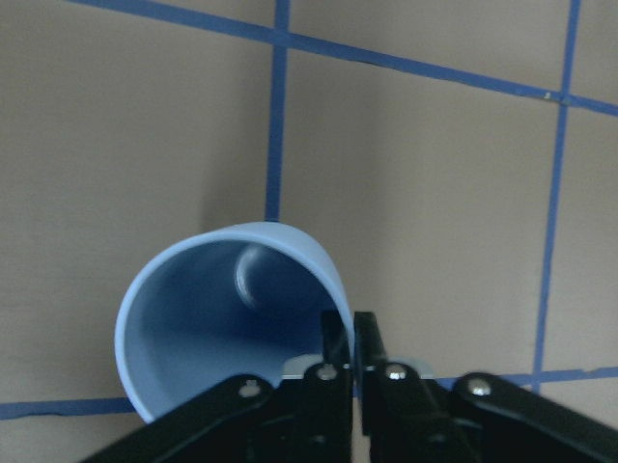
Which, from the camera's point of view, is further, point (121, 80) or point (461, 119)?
point (461, 119)

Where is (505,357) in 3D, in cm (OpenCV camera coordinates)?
(14.3, 9.1, 32.9)

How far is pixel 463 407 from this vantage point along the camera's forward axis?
103 mm

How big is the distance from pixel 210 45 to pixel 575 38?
27.4 centimetres

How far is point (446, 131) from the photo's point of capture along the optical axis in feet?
1.044

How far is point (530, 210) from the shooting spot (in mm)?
335

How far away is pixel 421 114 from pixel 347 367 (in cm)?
23.9

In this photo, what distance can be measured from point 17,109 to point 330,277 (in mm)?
217

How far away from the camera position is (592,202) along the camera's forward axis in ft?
1.145

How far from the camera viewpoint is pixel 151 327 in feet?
0.557

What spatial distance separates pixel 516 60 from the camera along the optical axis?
1.085 ft

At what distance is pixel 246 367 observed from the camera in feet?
0.653

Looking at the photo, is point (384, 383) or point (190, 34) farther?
point (190, 34)

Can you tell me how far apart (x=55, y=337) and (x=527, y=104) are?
0.356 metres

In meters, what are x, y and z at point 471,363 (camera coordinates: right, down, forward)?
(0.115, 0.094, 0.322)

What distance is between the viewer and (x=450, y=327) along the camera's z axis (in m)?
0.319

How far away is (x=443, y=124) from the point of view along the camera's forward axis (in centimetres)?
31.8

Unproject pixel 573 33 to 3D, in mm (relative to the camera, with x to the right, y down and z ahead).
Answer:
(201, -154, 342)

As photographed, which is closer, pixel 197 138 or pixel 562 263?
pixel 197 138

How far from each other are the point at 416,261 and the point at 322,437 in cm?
23.9

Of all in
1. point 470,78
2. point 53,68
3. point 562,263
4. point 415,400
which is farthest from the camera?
point 562,263

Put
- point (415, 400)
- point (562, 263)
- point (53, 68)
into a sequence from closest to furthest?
point (415, 400) → point (53, 68) → point (562, 263)

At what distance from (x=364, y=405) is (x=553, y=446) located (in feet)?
0.148
